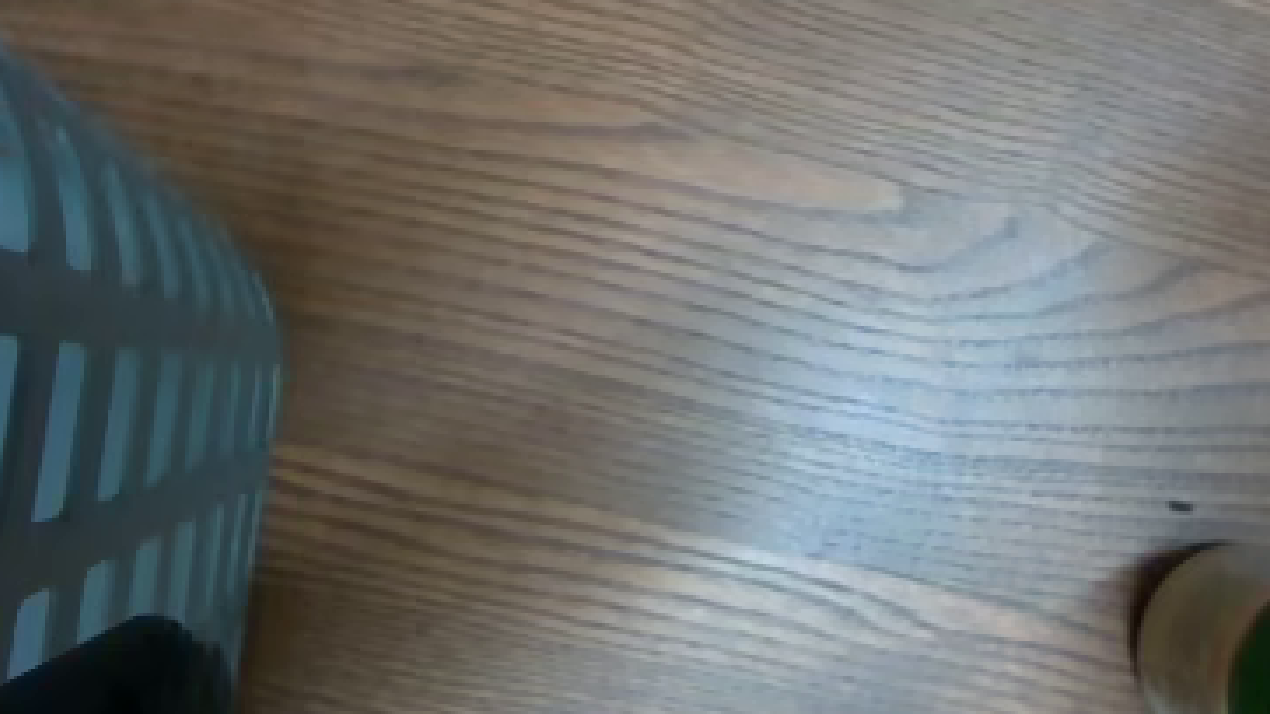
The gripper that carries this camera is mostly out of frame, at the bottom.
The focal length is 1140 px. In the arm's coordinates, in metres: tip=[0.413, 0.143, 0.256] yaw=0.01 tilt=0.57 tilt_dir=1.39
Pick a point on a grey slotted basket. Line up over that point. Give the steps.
Grey slotted basket: at (57, 495)
Where the gripper would land: (653, 477)
Gap right in the picture ≈ -0.097 m
Gap up in the picture ≈ 0.009 m
Picture right, in the arm's axes = (cos(yaw), sin(yaw)) = (cos(0.01), sin(0.01)) = (1.000, 0.010)
Picture up, in the arm's axes = (-sin(yaw), cos(yaw)) = (-0.010, 1.000)
Move = gap right × picture right + gap up × picture up = -0.097 × (1.000, 0.010) + 0.009 × (-0.010, 1.000) = (-0.097, 0.008) m
Target = tip + move = (0.413, 0.143) + (-0.097, 0.008) = (0.316, 0.151) m
Length of the move = √((-0.097)² + 0.008²) = 0.097 m
Lined up already (within 0.02 m)? 0.097 ≥ 0.02, so no
